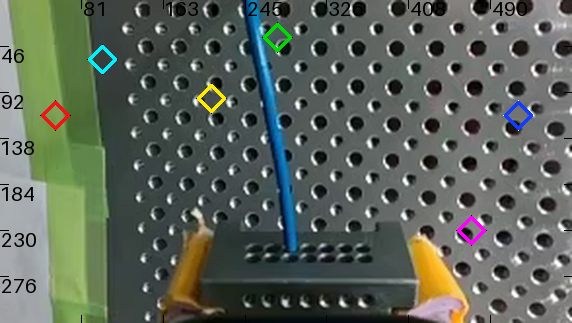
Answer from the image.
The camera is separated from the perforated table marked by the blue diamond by 29.6 centimetres.
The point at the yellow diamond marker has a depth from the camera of 33.3 centimetres.
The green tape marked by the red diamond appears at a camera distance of 35.9 centimetres.
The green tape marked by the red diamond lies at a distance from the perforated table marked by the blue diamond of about 26.5 centimetres.
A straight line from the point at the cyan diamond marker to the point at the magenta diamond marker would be 23.0 centimetres long.
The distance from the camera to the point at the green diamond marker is 31.6 centimetres.
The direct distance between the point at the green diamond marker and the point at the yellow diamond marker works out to 5.1 centimetres.
